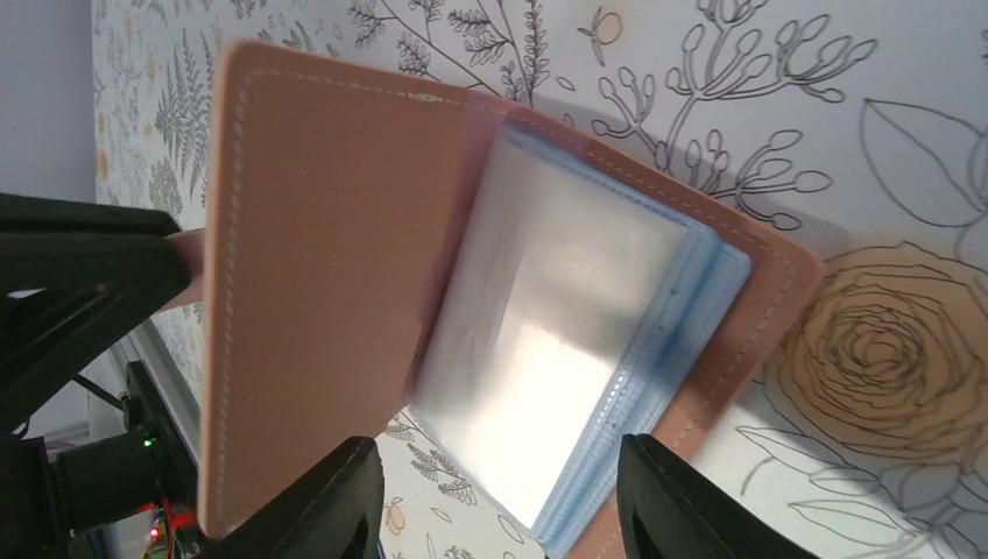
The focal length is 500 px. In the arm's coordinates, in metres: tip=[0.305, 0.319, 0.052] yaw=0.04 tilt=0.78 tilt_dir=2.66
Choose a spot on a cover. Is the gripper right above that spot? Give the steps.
Cover: pixel (315, 291)
Going straight down, the gripper lands at: (593, 418)
Gap right in the picture ≈ -0.037 m
Gap up in the picture ≈ 0.031 m
Picture right, in the arm's axes = (cos(yaw), sin(yaw)) = (cos(0.04), sin(0.04)) = (0.999, 0.040)
Picture up, in the arm's axes = (-sin(yaw), cos(yaw)) = (-0.040, 0.999)
Move = gap right * picture right + gap up * picture up = -0.037 * (0.999, 0.040) + 0.031 * (-0.040, 0.999) = (-0.038, 0.029) m
Goal = tip + move = (0.305, 0.319) + (-0.038, 0.029) = (0.267, 0.348) m
Distance to move = sqrt((-0.038)^2 + 0.029^2) = 0.048 m
Lined up (within 0.02 m)? 0.048 >= 0.02, so no
